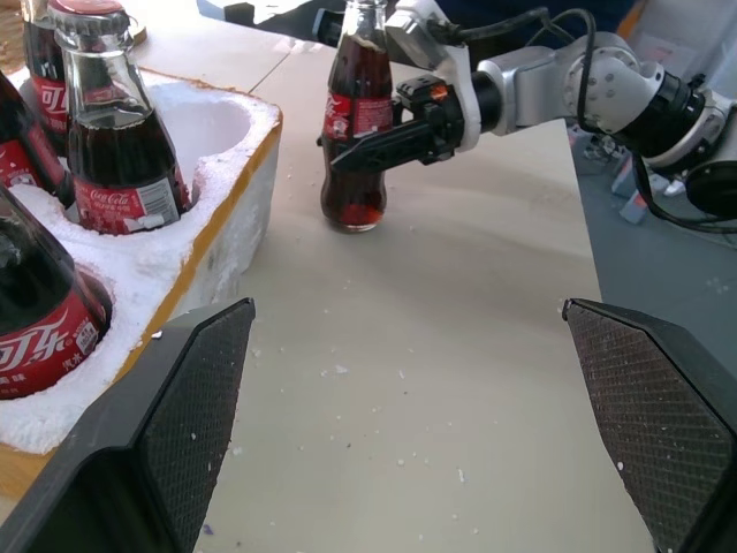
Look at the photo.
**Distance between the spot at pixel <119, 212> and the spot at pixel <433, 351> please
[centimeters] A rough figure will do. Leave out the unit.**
21

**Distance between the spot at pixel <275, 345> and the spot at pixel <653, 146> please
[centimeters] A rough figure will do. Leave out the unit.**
33

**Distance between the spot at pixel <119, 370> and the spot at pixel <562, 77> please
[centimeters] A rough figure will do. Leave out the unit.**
35

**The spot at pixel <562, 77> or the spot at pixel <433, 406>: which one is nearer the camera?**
spot at pixel <433, 406>

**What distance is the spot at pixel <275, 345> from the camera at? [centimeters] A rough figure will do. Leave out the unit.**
29

